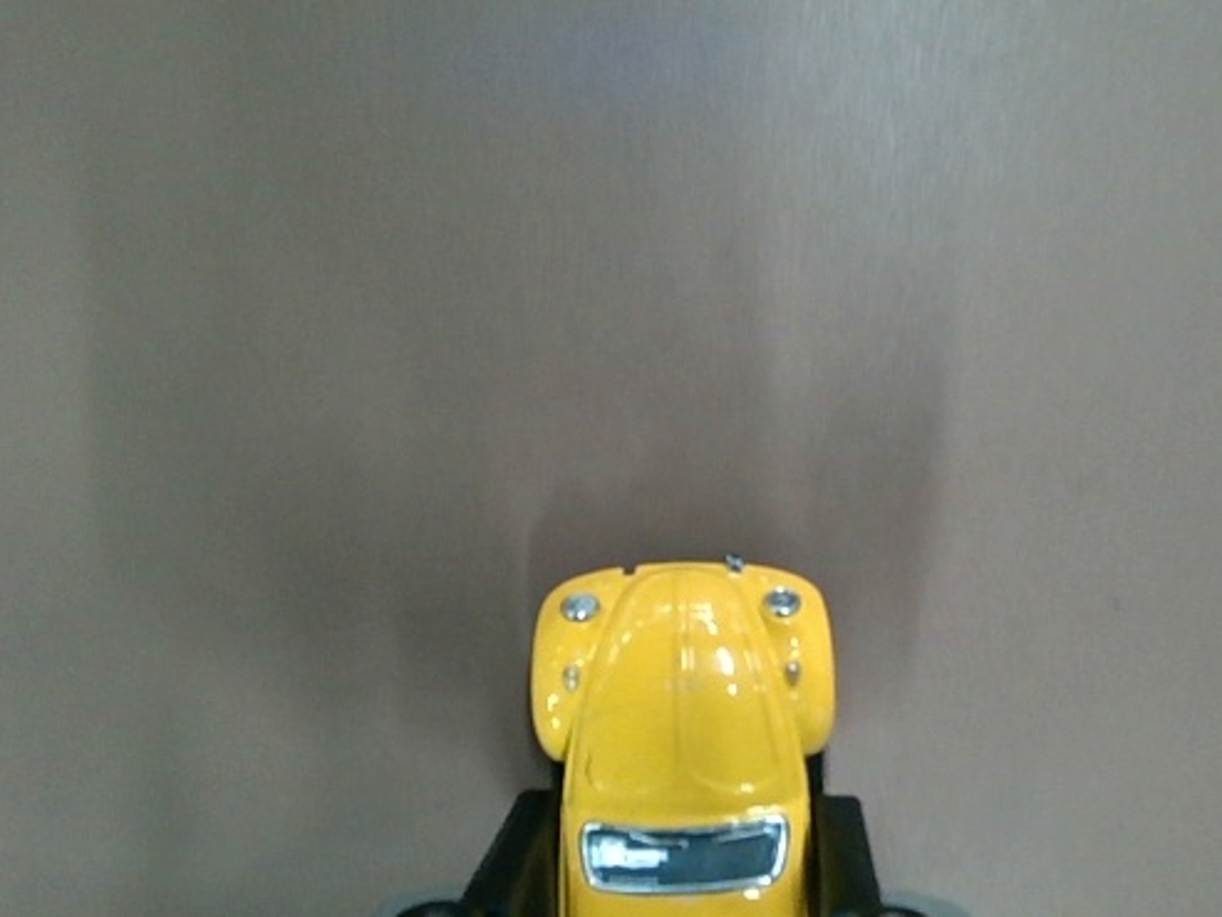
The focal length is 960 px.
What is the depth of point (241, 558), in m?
0.158
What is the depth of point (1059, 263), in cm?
16.3
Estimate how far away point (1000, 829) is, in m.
0.174
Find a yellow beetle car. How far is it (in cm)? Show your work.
Location: (682, 675)
Endpoints: (561, 824), (809, 824)
Apparent span = 809 - 561 = 248 px
True span ~ 3.6 cm
Depth = focal length * true span / apparent span = 960 * 3.6 / 248 = 13.9 cm
